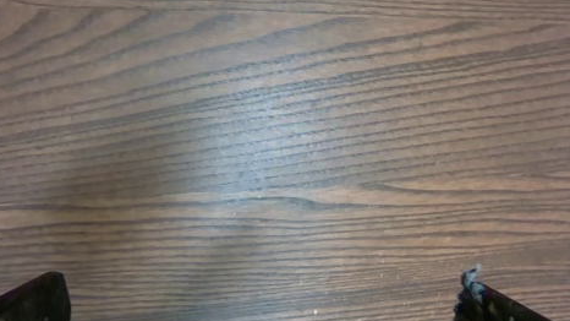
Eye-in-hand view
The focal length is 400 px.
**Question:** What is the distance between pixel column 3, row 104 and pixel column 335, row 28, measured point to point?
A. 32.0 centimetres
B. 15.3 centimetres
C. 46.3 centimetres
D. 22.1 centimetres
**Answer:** D.

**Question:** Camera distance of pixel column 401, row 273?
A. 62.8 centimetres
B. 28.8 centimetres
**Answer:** B.

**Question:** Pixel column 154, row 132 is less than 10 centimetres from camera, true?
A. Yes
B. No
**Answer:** B.

